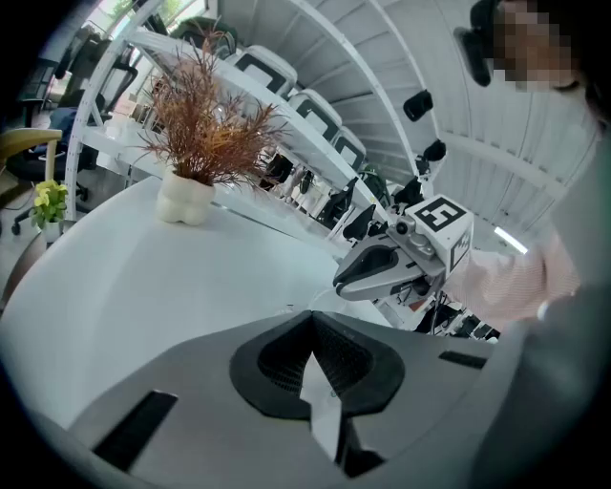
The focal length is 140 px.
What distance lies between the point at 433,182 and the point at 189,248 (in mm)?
3786

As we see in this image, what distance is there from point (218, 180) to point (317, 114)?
0.634 metres

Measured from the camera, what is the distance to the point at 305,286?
29.4cm

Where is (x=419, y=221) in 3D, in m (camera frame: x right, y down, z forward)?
(0.152, -0.029, 0.167)

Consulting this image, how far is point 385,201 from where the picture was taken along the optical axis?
1.178 meters

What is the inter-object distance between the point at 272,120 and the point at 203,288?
66.8cm

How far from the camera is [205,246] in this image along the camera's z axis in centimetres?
20.2

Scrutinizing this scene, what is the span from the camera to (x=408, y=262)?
16.3 cm

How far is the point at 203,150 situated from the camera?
0.489 feet

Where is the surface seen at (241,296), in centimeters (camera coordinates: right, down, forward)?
(-8.8, 7.2, 17.3)

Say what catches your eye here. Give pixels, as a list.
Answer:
- film (323, 406)

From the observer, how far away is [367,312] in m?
0.350

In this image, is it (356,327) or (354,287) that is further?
(354,287)

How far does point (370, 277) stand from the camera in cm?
16.2

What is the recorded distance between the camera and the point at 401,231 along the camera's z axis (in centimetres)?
18.6

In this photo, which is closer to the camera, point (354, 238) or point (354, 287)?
point (354, 287)

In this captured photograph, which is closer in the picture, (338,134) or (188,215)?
(188,215)

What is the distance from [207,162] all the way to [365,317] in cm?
44.8
